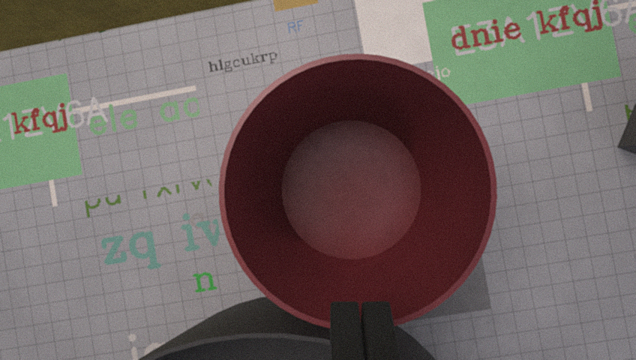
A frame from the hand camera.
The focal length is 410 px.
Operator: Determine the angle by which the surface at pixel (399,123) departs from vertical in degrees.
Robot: 5 degrees.
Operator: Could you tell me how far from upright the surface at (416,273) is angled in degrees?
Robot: 4 degrees.
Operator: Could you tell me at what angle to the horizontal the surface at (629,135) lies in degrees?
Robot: 90 degrees.
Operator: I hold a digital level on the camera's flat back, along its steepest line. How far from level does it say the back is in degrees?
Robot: 4 degrees.
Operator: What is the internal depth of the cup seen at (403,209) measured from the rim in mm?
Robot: 89 mm.
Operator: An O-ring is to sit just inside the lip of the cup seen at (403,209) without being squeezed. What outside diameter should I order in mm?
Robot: 90 mm.
